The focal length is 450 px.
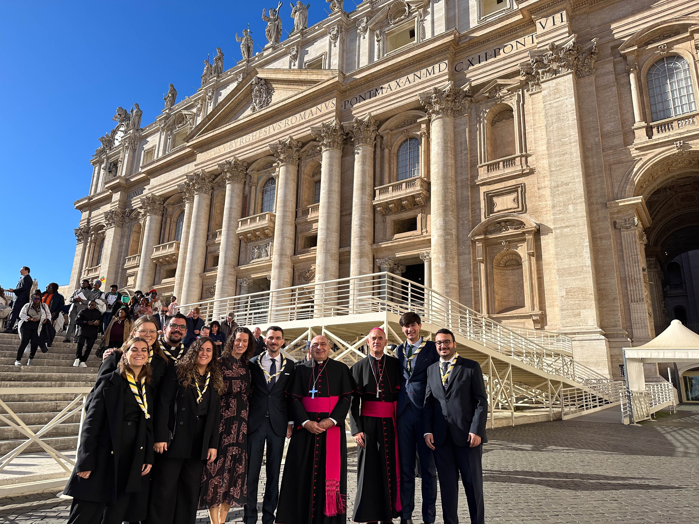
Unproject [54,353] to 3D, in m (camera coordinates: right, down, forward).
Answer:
(-8.16, 2.54, 12.53)

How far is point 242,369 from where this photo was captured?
5066 mm

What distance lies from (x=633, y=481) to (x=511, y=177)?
16.2 m

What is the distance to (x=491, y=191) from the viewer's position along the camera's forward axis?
20844 mm

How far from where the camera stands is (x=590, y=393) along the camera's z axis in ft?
47.5

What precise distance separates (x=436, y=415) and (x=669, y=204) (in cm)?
2552

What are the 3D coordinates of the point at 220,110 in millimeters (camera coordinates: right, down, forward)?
(-9115, -10703, 31922)

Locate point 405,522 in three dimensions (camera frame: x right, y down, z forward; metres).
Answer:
(0.58, 2.69, 4.69)

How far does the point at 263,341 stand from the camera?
31.6 feet

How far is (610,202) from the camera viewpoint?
18234mm

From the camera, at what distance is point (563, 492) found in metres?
5.67

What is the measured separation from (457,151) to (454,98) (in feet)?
8.76

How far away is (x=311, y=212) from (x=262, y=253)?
4.12 m

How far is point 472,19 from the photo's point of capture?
23.7 meters

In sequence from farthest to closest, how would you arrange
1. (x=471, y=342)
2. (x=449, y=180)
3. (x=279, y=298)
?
1. (x=449, y=180)
2. (x=279, y=298)
3. (x=471, y=342)

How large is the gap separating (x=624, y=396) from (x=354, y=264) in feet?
41.6

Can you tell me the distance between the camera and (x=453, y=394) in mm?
4742

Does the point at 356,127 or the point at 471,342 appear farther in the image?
the point at 356,127

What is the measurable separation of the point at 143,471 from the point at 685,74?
22905 mm

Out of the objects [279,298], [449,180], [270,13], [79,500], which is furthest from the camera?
[270,13]

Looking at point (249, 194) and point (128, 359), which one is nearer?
point (128, 359)

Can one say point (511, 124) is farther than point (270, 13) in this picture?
No

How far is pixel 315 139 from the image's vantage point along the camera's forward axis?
26.9m
